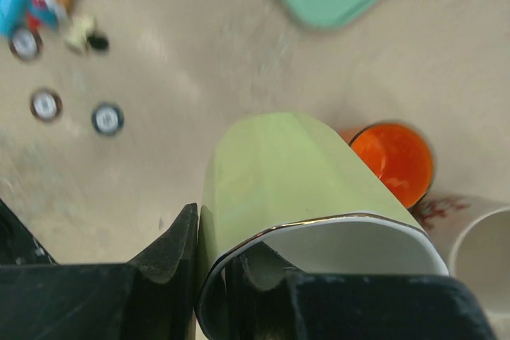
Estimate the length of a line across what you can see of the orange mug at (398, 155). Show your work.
Real size ≈ 8.1 cm
Opposite edges: (371, 125), (429, 189)
Size in the image = √((429 - 371)² + (189 - 125)²) = 86 px
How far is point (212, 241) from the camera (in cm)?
10.0
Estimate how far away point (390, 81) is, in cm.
35.8
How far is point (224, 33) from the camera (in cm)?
35.8
